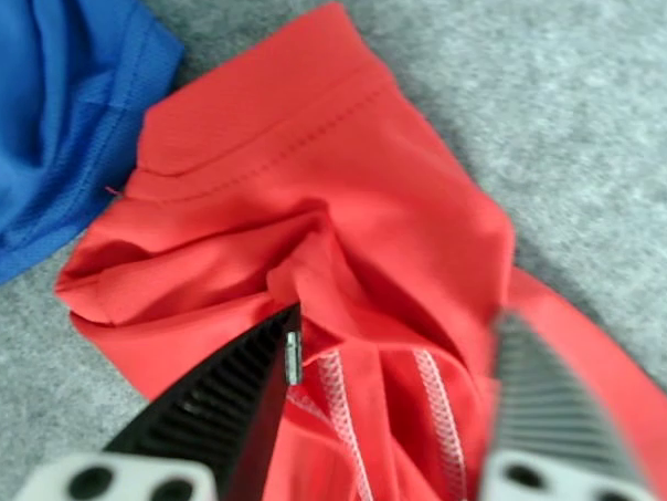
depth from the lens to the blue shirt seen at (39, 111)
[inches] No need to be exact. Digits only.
5

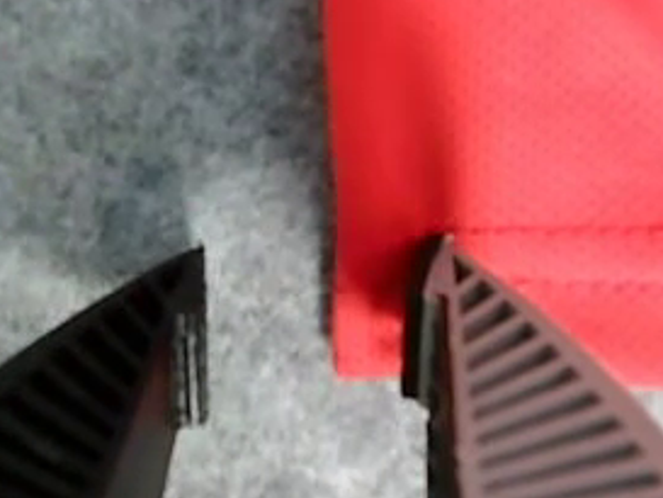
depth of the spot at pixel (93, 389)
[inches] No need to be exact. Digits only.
4

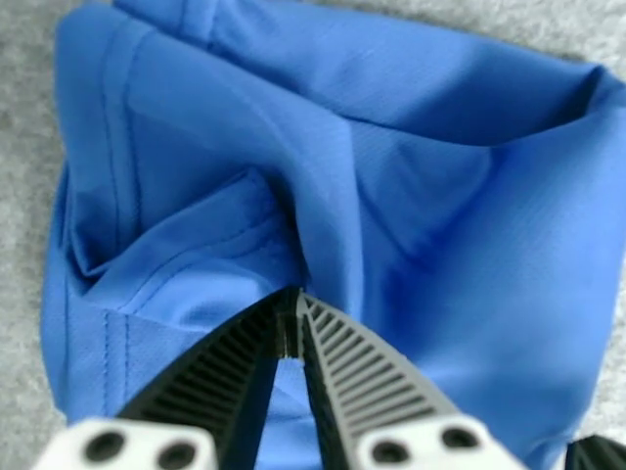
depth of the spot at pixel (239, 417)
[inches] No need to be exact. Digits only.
3

